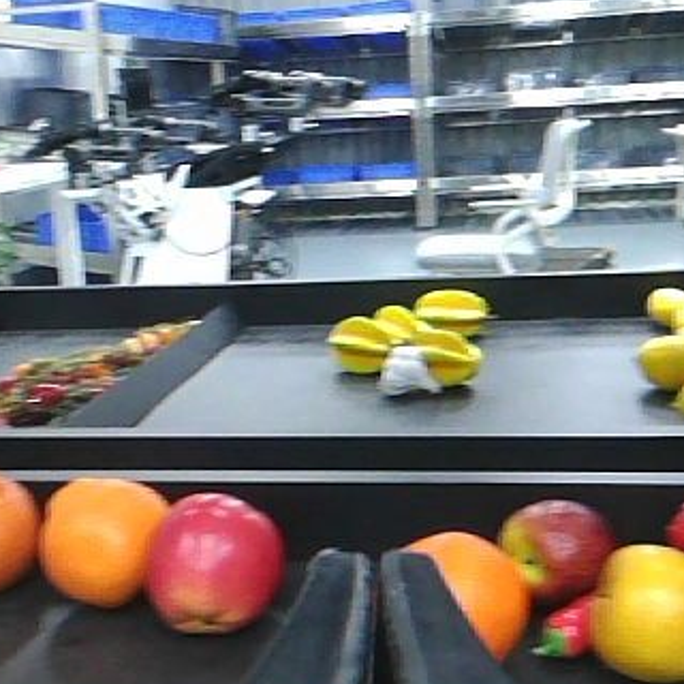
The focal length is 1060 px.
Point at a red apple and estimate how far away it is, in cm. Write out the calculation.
Position in the image: (210, 561)
Opposite edges: (146, 564), (285, 564)
Size in the image = 285 - 146 = 139 px
True size ~ 9.5 cm
Distance = focal length * true size / size in the image = 1060 * 9.5 / 139 = 72.4 cm
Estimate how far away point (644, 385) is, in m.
1.245
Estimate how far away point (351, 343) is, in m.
1.353
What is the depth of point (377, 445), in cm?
92.7
